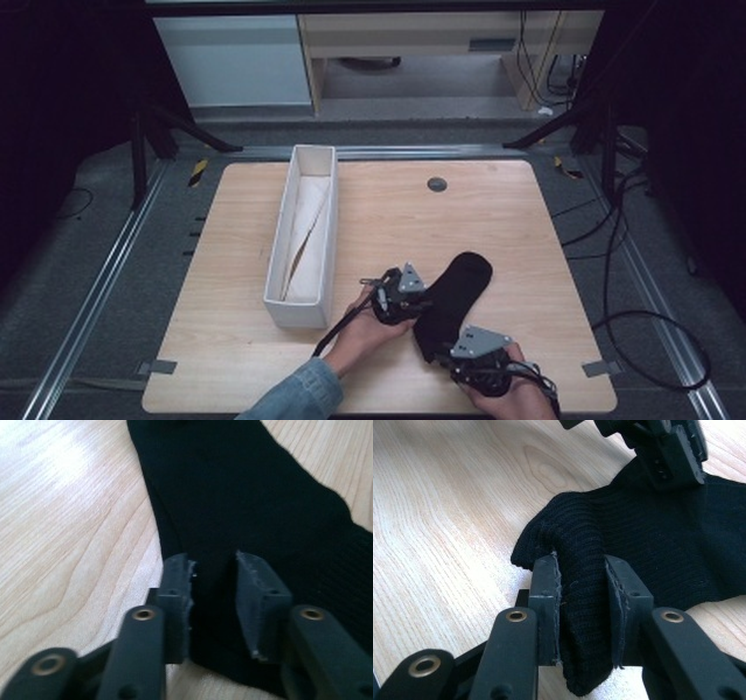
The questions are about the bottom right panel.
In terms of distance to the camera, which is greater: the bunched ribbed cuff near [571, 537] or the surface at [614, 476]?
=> The surface at [614, 476]
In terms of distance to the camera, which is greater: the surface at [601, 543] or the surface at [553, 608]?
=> The surface at [601, 543]
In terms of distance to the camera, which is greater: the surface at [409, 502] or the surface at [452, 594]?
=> The surface at [409, 502]
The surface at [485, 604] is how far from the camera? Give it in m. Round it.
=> ~0.12 meters
